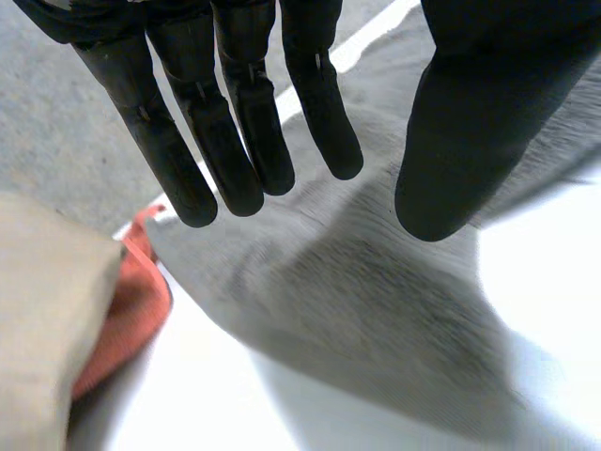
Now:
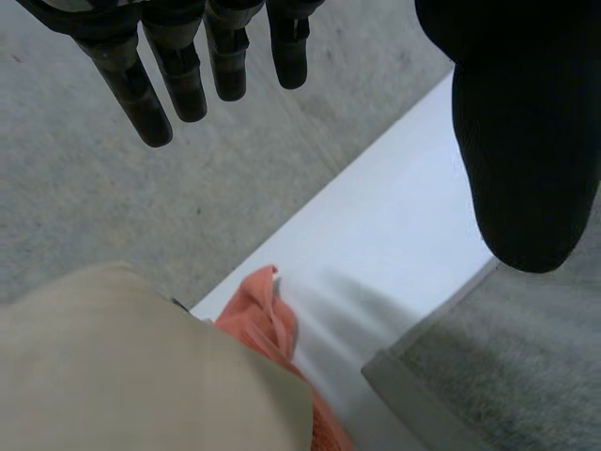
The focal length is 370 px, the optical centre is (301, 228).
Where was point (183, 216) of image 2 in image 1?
[89, 165]
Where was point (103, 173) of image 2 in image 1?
[9, 122]
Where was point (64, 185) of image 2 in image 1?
out of view
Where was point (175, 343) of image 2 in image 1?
[47, 225]
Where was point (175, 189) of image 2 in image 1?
[80, 140]
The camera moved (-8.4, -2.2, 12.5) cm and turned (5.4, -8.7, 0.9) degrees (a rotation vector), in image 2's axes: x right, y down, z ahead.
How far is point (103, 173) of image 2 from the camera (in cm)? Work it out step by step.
In image 1: (9, 122)
Lens distortion: small
With the camera's turn undone = (9, 122) rotated by (-5.4, 8.7, -0.9) degrees = (94, 171)
Disparity in x = 94 − 103 = -9 px, too small to triangulate
Depth ≈ 48.3 cm
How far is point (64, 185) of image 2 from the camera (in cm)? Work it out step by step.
In image 1: out of view, so can't triangulate
Depth ≈ 46.9 cm
